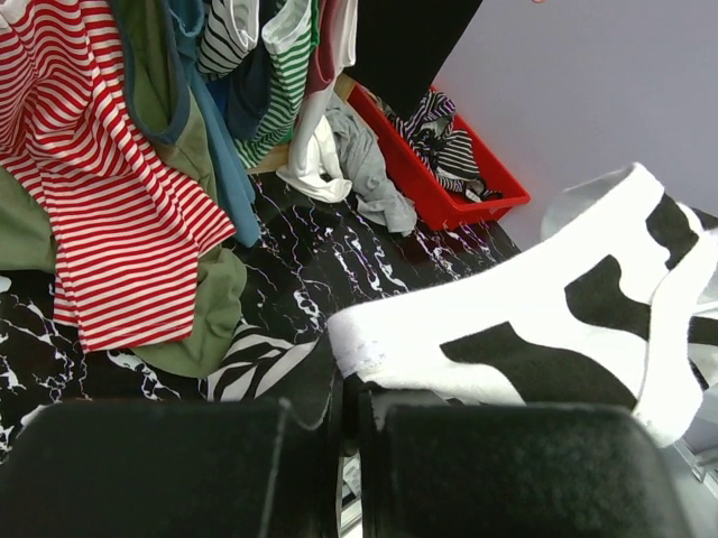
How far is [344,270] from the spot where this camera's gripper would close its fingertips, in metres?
0.484

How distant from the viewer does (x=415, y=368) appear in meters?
0.093

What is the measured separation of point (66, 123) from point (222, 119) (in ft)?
0.566

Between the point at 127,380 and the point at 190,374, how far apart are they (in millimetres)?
55

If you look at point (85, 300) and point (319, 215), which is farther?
point (319, 215)

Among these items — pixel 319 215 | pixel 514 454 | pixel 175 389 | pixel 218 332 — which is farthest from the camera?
pixel 319 215

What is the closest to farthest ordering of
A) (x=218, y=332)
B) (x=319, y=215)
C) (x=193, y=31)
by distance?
(x=193, y=31) < (x=218, y=332) < (x=319, y=215)

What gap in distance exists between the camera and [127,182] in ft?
1.306

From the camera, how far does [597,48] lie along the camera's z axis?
2.605 feet

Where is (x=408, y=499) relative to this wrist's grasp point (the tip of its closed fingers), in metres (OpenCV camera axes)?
(0.006, -0.002, -0.116)

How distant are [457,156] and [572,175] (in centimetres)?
23.8

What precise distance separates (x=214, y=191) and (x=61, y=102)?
0.172 metres

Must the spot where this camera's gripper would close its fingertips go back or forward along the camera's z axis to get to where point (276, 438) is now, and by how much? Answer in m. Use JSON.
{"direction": "back", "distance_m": 0.116}

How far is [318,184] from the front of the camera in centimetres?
69.6

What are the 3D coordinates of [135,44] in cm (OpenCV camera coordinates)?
(-19.1, -19.4, 36.5)

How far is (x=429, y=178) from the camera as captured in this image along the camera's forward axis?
0.769 m

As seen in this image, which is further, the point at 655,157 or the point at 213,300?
the point at 655,157

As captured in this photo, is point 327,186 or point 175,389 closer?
point 175,389

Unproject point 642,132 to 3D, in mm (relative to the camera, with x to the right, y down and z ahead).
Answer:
(501, -250, 770)

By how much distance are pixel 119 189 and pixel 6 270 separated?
132 millimetres

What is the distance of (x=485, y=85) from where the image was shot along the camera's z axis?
3.165 ft

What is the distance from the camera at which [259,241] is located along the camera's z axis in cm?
58.6

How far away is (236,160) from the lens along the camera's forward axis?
53.6cm

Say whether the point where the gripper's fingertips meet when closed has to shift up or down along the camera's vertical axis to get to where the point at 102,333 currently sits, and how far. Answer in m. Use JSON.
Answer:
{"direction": "down", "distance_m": 0.035}

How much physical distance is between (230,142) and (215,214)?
0.103 metres

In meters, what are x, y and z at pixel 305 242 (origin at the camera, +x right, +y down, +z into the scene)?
(-0.079, -0.044, 0.627)

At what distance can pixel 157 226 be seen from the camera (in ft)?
1.370
